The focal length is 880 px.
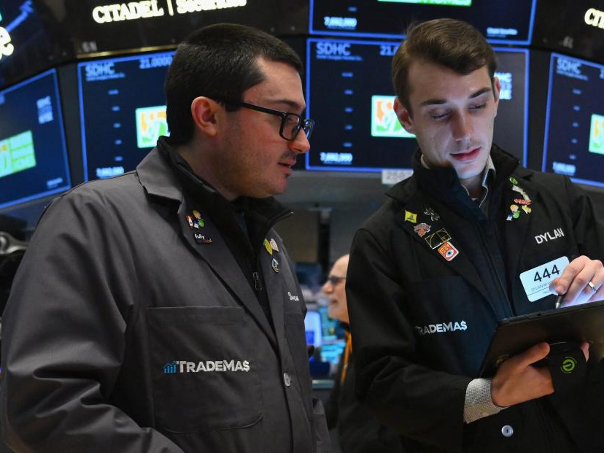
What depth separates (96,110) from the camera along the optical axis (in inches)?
193

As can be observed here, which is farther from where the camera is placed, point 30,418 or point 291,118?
point 291,118

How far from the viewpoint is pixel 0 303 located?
4607mm

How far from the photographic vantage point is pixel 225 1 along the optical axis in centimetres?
469

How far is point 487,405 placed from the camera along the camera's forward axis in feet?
5.64

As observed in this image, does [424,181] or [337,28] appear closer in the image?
[424,181]

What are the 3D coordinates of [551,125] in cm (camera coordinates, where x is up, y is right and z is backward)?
(55, 135, -467)

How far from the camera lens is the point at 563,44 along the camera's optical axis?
184 inches

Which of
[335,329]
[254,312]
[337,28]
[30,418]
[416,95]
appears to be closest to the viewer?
[30,418]

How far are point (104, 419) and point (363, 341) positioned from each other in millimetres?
673

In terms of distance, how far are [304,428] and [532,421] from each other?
0.47 metres

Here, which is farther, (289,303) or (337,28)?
(337,28)

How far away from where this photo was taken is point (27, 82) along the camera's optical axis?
5.19 metres

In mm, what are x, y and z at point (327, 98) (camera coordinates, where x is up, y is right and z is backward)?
(671, 132, -4603)

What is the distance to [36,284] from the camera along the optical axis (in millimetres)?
1480

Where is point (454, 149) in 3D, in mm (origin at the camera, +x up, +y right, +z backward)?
(175, 343, -1971)

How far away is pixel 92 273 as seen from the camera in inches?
59.4

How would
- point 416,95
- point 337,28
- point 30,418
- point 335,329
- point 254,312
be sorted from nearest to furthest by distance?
point 30,418
point 254,312
point 416,95
point 337,28
point 335,329

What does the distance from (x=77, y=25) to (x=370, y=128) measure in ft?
5.56

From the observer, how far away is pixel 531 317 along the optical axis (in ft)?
4.88

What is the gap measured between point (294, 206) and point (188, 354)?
3897 millimetres

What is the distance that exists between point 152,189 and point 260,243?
266 mm

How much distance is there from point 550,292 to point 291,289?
561mm
